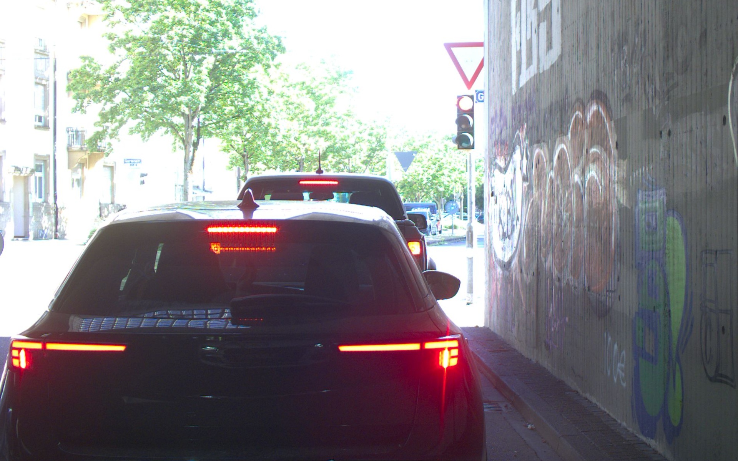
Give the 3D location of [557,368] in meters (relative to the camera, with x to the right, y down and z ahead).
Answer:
(1.66, 1.22, 11.39)

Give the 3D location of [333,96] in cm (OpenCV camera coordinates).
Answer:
(-198, -759, 7773)

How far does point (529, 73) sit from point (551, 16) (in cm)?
155

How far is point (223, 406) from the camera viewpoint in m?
4.29

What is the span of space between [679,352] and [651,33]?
1943 mm

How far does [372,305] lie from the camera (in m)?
4.52

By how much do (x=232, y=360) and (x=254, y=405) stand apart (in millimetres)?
163

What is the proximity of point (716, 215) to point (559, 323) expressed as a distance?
191 inches

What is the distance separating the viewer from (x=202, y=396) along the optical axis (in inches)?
170

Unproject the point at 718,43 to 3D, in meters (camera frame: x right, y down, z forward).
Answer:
(1.75, -0.90, 6.56)

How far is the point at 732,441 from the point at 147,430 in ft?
10.5

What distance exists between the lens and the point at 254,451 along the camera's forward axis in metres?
4.27

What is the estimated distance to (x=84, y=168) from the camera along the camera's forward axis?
205ft

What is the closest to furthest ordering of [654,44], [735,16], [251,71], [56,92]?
1. [735,16]
2. [654,44]
3. [251,71]
4. [56,92]

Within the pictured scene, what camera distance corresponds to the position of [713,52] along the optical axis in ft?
21.9

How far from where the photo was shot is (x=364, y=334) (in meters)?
4.43

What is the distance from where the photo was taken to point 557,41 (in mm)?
11362

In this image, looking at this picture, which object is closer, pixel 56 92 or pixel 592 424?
pixel 592 424

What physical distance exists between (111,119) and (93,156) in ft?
13.7

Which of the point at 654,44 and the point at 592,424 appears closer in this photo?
the point at 654,44

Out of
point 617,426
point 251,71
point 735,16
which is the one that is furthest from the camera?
point 251,71

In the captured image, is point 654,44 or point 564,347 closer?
point 654,44

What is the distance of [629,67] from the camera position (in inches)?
337
